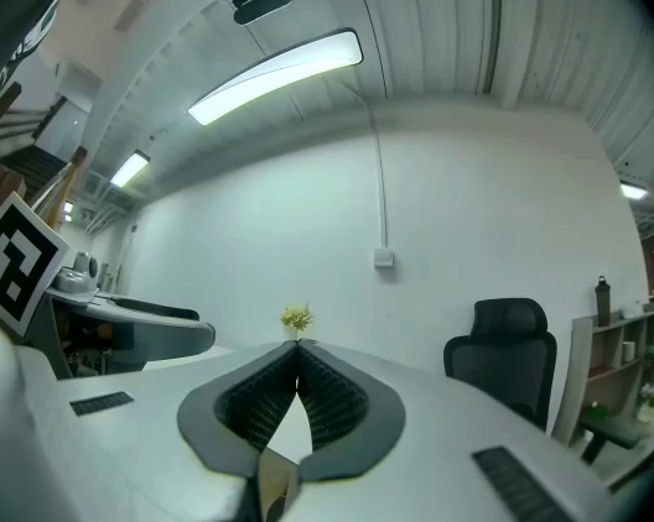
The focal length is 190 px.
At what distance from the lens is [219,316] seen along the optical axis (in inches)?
42.83

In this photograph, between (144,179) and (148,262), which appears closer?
(148,262)

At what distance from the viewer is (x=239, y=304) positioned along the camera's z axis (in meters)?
1.059

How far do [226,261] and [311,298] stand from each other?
2.301 feet

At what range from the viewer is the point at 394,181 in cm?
94.4

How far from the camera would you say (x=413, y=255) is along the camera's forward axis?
0.834 meters

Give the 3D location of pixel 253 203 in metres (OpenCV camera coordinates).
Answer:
(-0.534, -0.420, 1.238)

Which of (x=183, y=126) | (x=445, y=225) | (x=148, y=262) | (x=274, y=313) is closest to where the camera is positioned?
(x=445, y=225)

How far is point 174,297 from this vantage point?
4.269ft

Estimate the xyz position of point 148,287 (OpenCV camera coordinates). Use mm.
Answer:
(-1980, 351, 1515)

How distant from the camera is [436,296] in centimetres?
76.0

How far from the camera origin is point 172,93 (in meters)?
0.879

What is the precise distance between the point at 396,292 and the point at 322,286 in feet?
1.157

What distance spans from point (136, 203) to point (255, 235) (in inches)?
140.56

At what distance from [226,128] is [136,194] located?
2.555 m

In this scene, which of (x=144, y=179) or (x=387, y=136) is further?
(x=144, y=179)

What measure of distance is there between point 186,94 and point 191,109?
471 mm

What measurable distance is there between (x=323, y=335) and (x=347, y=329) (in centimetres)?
11.8

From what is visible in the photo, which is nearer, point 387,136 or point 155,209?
point 387,136

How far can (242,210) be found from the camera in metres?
1.257

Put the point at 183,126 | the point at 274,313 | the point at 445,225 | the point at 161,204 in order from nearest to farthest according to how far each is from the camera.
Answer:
the point at 445,225
the point at 274,313
the point at 183,126
the point at 161,204

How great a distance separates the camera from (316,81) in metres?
1.006

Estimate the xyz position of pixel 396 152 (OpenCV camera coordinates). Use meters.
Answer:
(0.433, -0.631, 0.978)
